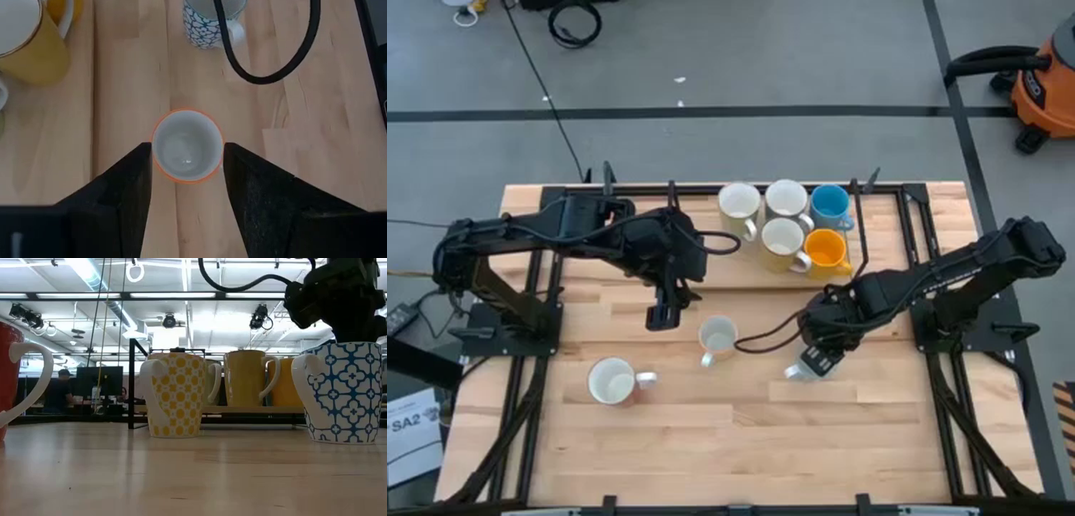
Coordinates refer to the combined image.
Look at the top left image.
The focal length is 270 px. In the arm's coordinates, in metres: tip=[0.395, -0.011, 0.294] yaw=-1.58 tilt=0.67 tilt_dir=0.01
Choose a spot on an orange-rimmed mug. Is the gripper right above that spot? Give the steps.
Orange-rimmed mug: at (186, 145)
Spot straight below the gripper: (178, 189)
Error right in the picture ≈ 0.010 m
Error up in the picture ≈ 0.053 m
Picture right, in the arm's axes = (cos(yaw), sin(yaw)) = (cos(-1.58), sin(-1.58)) = (-0.009, -1.000)
Picture up, in the arm's axes = (-sin(yaw), cos(yaw)) = (1.000, -0.009)
Move = error right * picture right + error up * picture up = 0.010 * (-0.009, -1.000) + 0.053 * (1.000, -0.009) = (0.053, -0.010) m
Goal = tip + move = (0.395, -0.011) + (0.053, -0.010) = (0.448, -0.021) m
Distance to move = sqrt(0.053^2 + (-0.010)^2) = 0.054 m
Lined up (within 0.02 m)? 0.054 >= 0.02, so no
